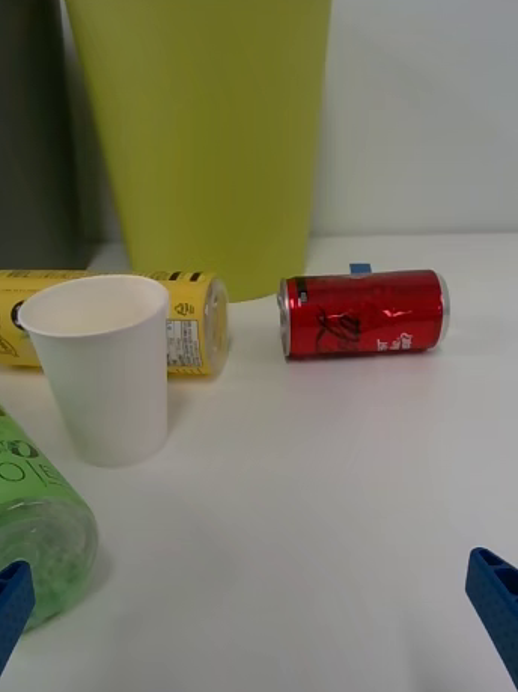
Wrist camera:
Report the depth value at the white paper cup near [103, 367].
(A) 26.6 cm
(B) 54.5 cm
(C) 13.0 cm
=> A
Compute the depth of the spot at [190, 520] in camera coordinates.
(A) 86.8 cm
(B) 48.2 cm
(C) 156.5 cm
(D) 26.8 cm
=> D
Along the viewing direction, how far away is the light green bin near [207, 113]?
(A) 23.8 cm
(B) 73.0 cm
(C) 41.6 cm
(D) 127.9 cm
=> C
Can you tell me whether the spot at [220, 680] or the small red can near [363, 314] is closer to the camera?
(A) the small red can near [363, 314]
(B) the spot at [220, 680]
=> B
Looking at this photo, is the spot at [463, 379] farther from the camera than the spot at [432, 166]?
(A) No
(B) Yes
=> A
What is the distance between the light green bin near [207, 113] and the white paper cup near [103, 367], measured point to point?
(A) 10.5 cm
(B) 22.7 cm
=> B
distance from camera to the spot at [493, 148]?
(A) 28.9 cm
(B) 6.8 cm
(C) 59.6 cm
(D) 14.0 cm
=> C
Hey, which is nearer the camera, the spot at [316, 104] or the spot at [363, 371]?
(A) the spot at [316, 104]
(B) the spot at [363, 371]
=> B
